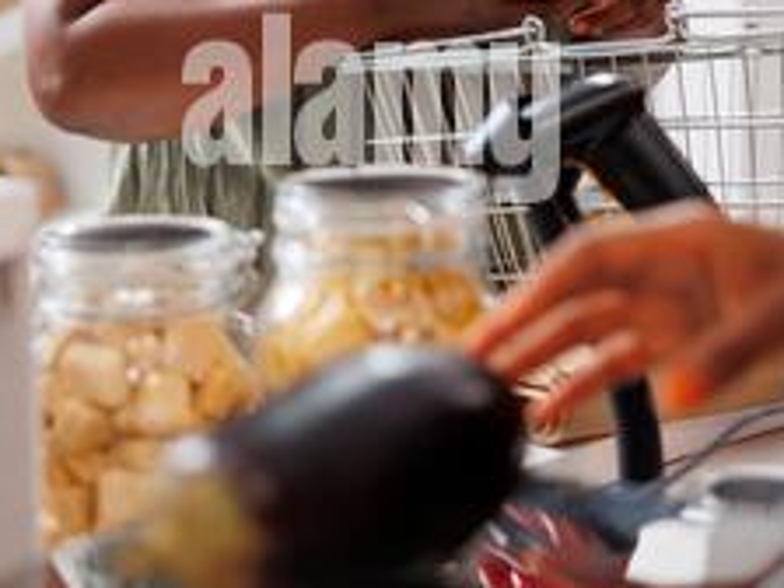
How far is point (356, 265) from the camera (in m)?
0.762
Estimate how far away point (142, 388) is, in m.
0.774
